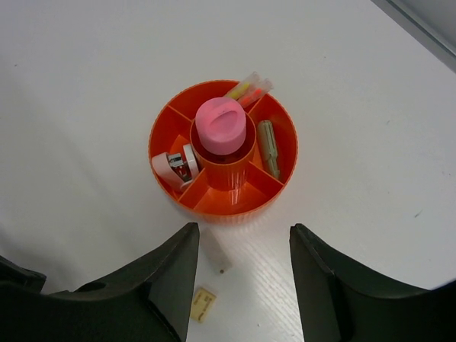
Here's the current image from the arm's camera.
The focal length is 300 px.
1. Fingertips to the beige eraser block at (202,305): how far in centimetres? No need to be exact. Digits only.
23
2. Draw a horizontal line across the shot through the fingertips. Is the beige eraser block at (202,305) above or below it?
below
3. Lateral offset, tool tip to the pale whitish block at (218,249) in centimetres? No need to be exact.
left: 3
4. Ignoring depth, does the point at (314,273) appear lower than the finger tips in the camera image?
yes
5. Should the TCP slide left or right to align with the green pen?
right
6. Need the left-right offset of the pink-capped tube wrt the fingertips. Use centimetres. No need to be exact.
left: 2
